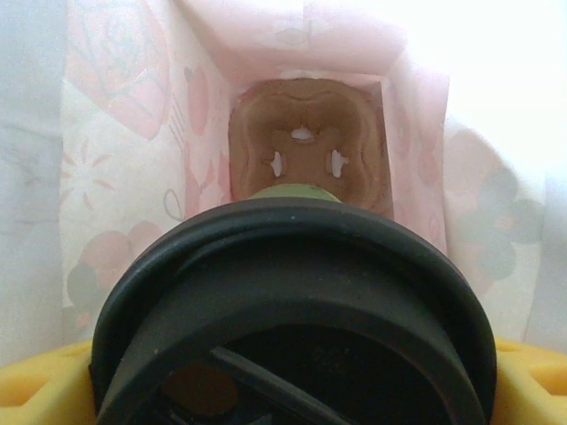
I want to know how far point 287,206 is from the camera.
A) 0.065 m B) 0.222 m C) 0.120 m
A) 0.065 m
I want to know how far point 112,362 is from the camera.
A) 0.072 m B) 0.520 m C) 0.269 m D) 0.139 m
A) 0.072 m
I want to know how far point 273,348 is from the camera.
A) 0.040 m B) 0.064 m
B) 0.064 m
